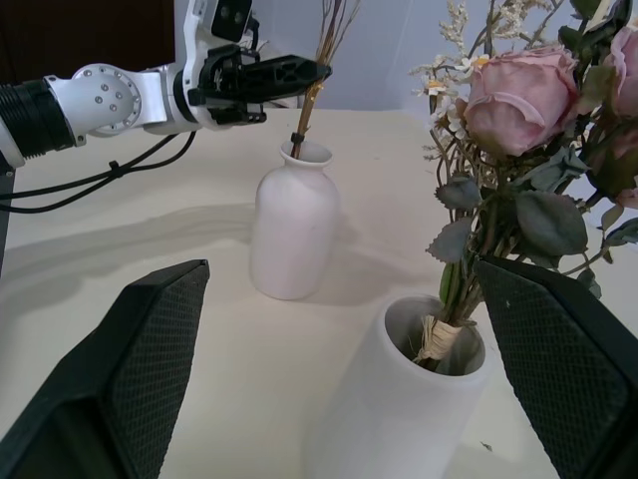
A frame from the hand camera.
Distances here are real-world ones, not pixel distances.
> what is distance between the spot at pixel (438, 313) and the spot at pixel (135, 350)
6.5 in
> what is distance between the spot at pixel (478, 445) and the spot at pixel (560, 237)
7.5 in
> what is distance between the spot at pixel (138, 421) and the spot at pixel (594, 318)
3.1 in
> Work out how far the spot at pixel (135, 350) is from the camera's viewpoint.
2.4 in or so.
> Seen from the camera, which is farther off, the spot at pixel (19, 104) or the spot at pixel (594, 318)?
It would be the spot at pixel (19, 104).
